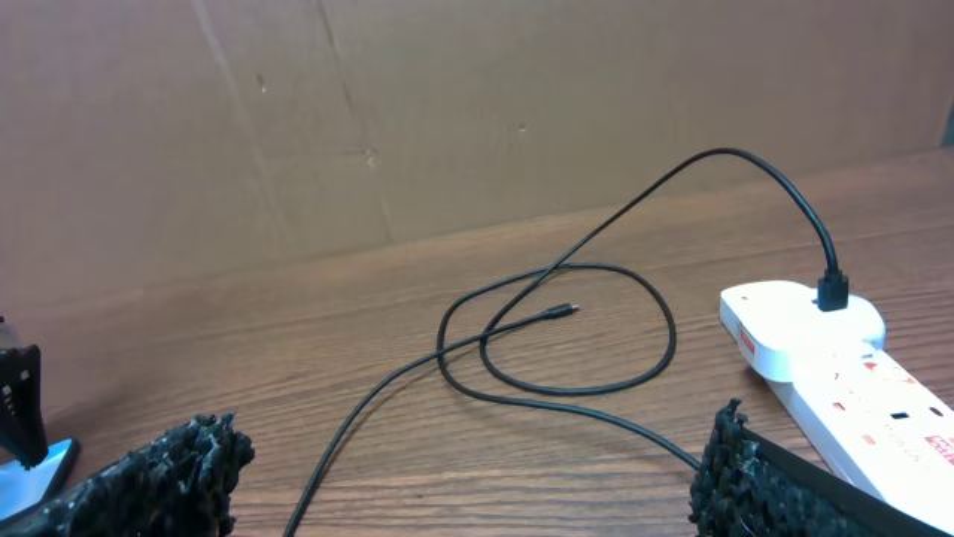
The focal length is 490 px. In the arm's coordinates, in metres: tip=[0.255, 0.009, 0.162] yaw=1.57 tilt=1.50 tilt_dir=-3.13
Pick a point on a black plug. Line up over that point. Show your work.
Black plug: pixel (832, 284)
Where the gripper would land: below the image
Error right in the image ≈ 0.184 m
Error up in the image ≈ 0.165 m
Image right, in the arm's axes = (cos(yaw), sin(yaw)) = (cos(1.57), sin(1.57)) = (0.001, 1.000)
Image up, in the arm's axes = (-sin(yaw), cos(yaw)) = (-1.000, 0.001)
Move = error right × image right + error up × image up = 0.184 × (0.001, 1.000) + 0.165 × (-1.000, 0.001) = (-0.165, 0.184) m
New position = tip + move = (0.255, 0.009) + (-0.165, 0.184) = (0.090, 0.193) m
Distance to move = √((-0.165)² + 0.184²) = 0.247 m
Already lined up (within 0.02 m)? 0.247 ≥ 0.02, so no
